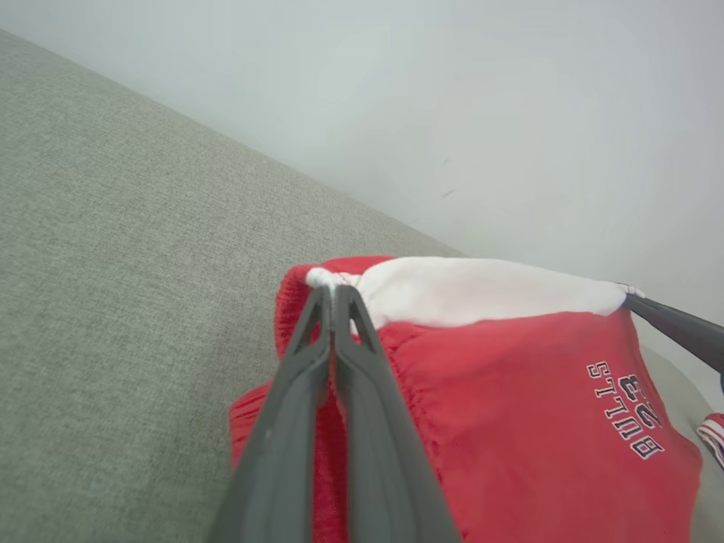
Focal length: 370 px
Operator: How do pixel (x=110, y=494) and pixel (x=59, y=157) compare, which is closer to the camera?
Robot: Pixel (x=110, y=494) is the nearer one.
Operator: Range to pixel (x=592, y=158)?
Robot: The depth is 49.8 cm.
Operator: In this picture, how far from the camera is pixel (x=211, y=229)?
Robot: 19.4 cm.
